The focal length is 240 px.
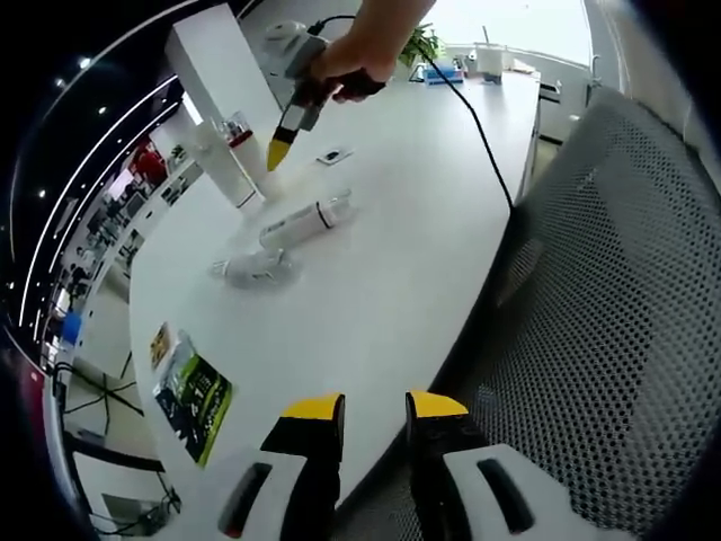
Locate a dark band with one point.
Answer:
(323, 215)

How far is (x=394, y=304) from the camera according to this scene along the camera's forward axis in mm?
193

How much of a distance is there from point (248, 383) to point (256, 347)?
0.037 metres

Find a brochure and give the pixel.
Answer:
(188, 398)

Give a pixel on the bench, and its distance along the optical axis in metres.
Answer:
(383, 271), 0.214 metres

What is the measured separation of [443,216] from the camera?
0.231 metres

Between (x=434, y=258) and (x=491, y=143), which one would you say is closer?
(x=434, y=258)

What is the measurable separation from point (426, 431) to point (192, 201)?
87.2 cm

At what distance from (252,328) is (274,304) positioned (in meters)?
0.034

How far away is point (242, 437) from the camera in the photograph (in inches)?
6.25

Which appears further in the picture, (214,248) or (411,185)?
(214,248)

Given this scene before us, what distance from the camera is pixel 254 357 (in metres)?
0.201

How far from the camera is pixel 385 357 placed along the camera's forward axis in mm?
171

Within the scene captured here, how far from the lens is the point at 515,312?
0.154m

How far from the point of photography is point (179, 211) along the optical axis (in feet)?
1.952

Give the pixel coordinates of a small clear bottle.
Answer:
(249, 266)

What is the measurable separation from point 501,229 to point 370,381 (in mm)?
184

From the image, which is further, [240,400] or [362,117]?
[362,117]

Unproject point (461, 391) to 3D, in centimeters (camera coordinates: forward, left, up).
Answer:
(15.1, -6.5, -7.7)

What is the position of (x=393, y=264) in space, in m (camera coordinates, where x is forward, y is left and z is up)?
(0.216, -0.020, 0.019)

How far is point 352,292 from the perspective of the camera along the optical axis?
8.31 inches
